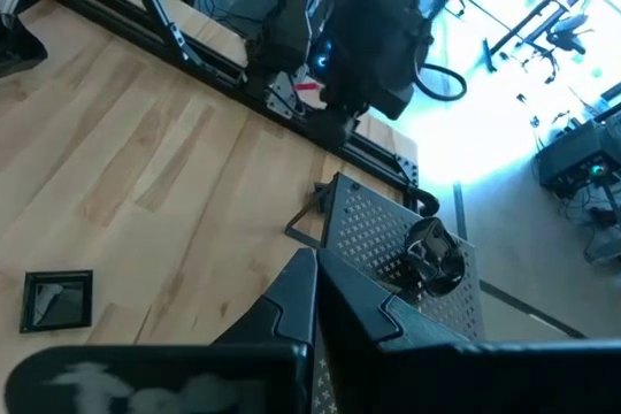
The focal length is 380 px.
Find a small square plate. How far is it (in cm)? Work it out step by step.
Position in the image: (58, 291)
Endpoints: (56, 271), (56, 329)
Size in the image = 329 - 271 = 58 px
True size ~ 6.0 cm
Distance = focal length * true size / size in the image = 380 * 6.0 / 58 = 39.3 cm
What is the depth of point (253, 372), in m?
0.036
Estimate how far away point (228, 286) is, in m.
0.491
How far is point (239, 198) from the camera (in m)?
0.574
